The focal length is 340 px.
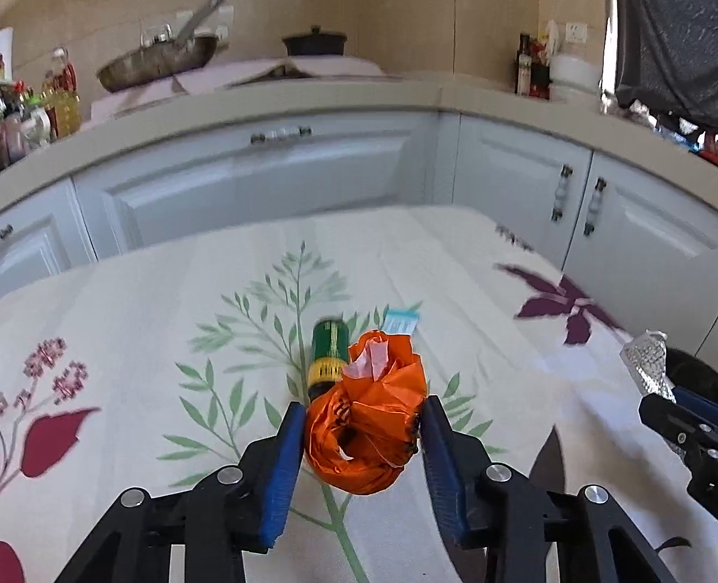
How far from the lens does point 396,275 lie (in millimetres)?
290

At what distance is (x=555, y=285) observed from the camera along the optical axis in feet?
0.925

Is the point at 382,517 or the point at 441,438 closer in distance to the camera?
the point at 441,438

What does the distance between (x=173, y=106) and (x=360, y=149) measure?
39.9cm

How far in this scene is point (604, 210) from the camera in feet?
1.606

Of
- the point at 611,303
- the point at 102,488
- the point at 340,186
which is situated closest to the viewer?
the point at 102,488

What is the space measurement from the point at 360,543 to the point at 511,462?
86 mm

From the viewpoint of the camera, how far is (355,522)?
12.3 centimetres

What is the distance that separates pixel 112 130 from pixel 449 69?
0.822 metres

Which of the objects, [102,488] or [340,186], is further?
[340,186]

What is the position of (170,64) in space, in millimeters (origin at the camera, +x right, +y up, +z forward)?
(-403, 505, 527)

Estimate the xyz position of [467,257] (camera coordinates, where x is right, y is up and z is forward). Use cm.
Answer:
(10.5, 3.4, 31.8)

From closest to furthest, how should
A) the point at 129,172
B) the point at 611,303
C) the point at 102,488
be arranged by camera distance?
the point at 102,488 < the point at 129,172 < the point at 611,303

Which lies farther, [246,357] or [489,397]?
[246,357]

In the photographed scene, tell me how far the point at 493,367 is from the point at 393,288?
10.5 cm

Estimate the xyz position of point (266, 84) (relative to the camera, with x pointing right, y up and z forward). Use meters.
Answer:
(-0.161, 0.371, 0.503)

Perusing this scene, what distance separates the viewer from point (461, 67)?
76.7 cm

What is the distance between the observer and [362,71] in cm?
69.7

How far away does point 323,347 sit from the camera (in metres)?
0.188

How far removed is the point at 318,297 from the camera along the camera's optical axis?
0.868 feet

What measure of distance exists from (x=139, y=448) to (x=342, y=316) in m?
0.164

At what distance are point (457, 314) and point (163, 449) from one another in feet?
0.710

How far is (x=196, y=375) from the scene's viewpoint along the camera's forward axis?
0.195m
